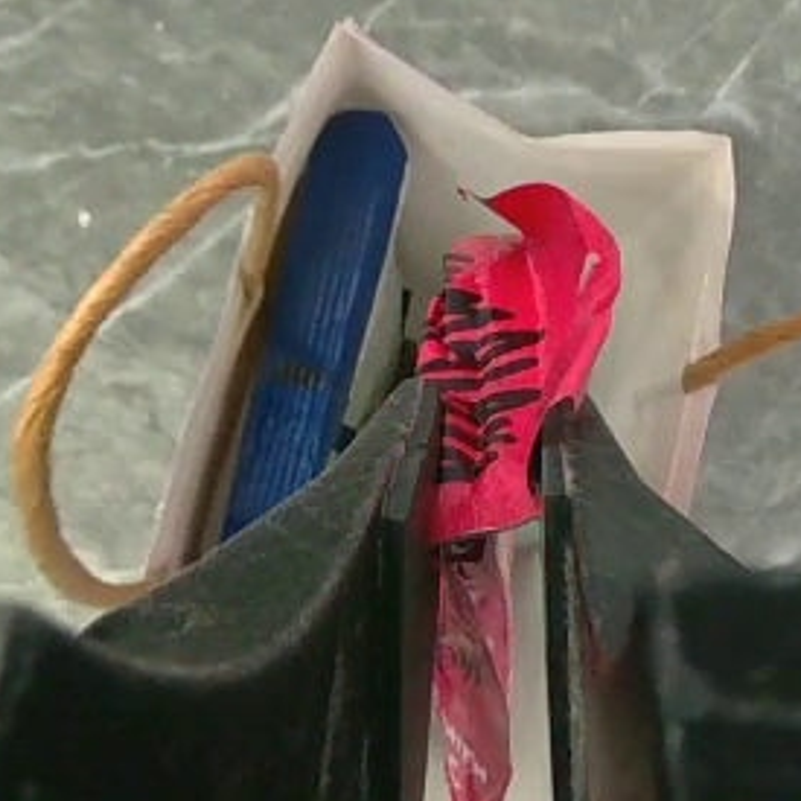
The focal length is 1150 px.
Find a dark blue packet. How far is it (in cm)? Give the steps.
Position in the image: (313, 318)
Edges: (270, 319), (361, 338)
Size in the image = √((361 - 270)² + (338 - 319)²) = 93 px
True size ≈ 1.9 cm
Depth = focal length × true size / size in the image = 1150 × 1.9 / 93 = 23.5 cm
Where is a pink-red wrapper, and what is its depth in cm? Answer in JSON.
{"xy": [517, 339], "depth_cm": 15.0}
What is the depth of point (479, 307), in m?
0.155
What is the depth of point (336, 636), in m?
0.073
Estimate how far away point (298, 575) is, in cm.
8.4
